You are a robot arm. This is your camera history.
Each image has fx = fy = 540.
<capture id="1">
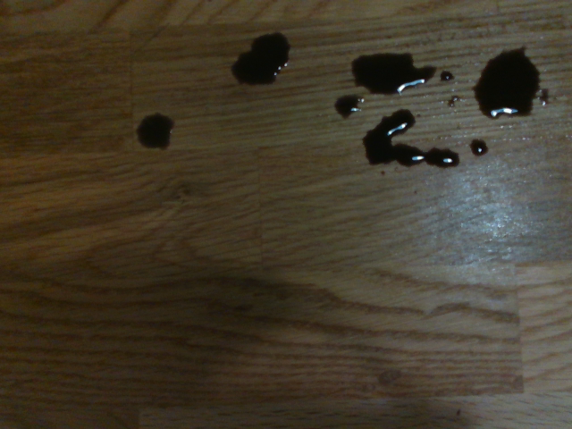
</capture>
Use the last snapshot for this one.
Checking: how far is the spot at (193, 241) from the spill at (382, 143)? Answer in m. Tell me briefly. Around 0.09 m.
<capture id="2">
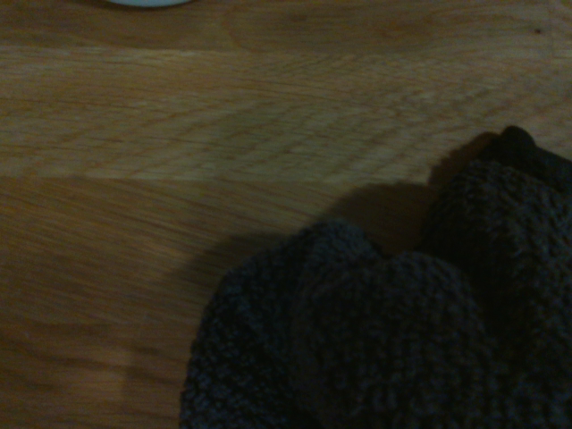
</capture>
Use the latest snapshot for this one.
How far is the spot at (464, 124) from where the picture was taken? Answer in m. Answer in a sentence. I'd estimate 0.21 m.
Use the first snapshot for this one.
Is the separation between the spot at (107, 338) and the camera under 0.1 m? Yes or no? No.
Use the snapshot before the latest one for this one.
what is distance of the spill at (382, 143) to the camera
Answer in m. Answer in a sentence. I'd estimate 0.23 m.
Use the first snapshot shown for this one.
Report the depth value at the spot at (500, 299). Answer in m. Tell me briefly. Maybe 0.23 m.
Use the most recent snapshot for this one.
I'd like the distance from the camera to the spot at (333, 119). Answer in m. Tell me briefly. Approximately 0.21 m.
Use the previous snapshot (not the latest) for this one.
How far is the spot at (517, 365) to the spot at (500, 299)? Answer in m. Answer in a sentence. They're about 0.03 m apart.
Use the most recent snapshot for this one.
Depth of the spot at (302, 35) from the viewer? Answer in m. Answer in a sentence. I'd say 0.21 m.
